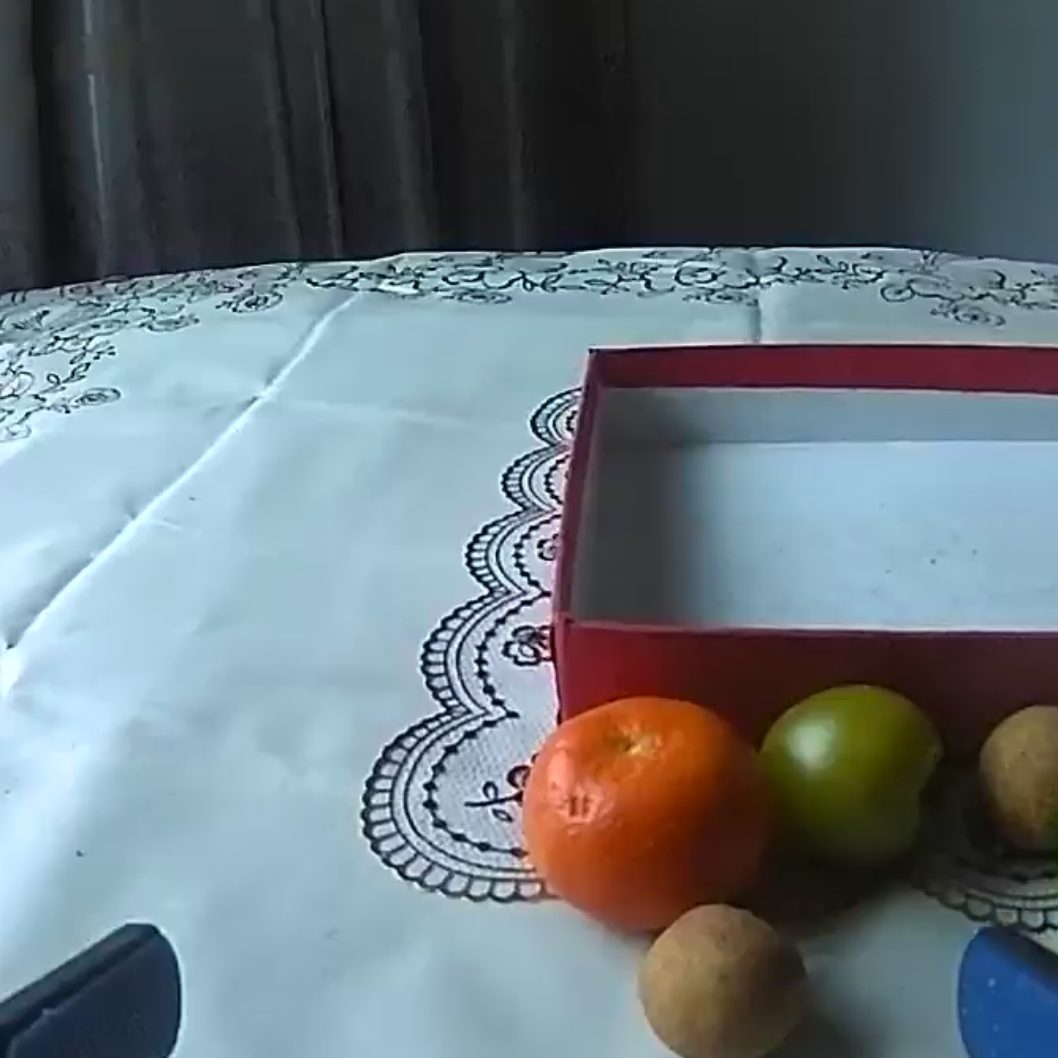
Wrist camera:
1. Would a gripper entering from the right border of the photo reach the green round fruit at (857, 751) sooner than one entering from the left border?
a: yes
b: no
a
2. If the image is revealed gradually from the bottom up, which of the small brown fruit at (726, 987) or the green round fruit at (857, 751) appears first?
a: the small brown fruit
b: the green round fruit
a
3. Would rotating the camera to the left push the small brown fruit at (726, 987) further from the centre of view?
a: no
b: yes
b
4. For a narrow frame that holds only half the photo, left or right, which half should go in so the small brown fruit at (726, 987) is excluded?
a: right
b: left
b
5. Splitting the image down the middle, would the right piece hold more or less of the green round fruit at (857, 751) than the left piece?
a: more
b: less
a
